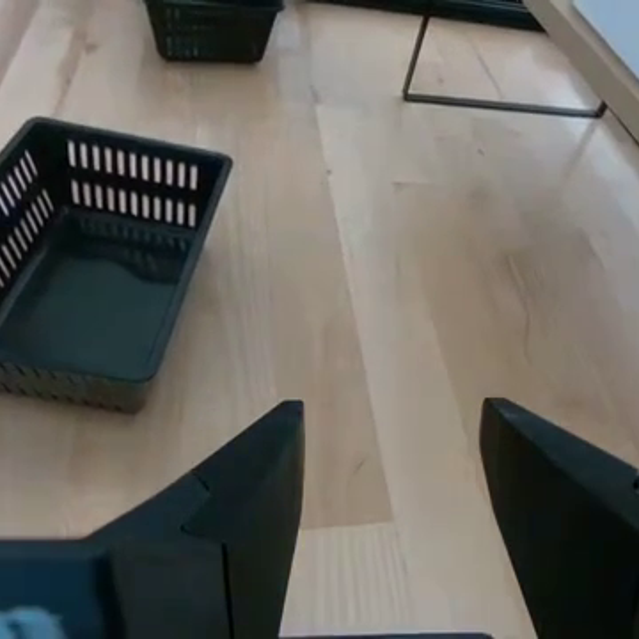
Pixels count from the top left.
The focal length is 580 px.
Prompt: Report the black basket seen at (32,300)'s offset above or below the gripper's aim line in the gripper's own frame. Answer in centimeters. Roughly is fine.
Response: 4 cm down.

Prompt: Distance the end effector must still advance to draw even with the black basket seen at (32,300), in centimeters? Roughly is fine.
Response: 19 cm.

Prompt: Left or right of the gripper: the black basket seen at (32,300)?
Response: Left.

